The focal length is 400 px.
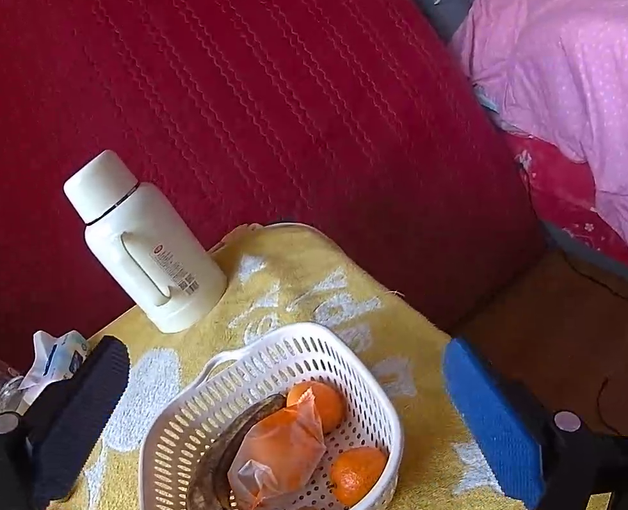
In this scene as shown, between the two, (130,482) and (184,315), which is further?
(184,315)

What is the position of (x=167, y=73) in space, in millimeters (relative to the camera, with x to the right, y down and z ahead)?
(-377, -470, 893)

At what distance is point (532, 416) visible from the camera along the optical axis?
0.075 metres

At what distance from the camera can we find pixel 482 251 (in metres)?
1.118

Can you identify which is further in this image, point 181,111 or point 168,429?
point 181,111

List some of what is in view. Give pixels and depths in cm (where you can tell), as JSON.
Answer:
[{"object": "bagged orange fruit", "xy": [281, 451], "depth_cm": 21.1}, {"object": "basket", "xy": [368, 410]}, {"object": "dark banana", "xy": [217, 457], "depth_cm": 24.2}]

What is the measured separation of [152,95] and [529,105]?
1047 millimetres

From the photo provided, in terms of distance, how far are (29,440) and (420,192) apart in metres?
1.076

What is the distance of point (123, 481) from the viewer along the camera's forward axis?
0.309 metres

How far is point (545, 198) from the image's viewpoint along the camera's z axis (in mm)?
1039

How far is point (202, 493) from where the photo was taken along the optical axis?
0.212 m

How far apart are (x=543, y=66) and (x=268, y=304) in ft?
3.045

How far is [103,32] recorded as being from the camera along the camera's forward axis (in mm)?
830

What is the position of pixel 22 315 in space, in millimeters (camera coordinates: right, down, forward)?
(-859, 196, 925)

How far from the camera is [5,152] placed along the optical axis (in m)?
0.826

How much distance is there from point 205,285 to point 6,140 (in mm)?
861

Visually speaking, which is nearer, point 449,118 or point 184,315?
point 184,315

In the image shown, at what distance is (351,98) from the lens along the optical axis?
98.2 cm
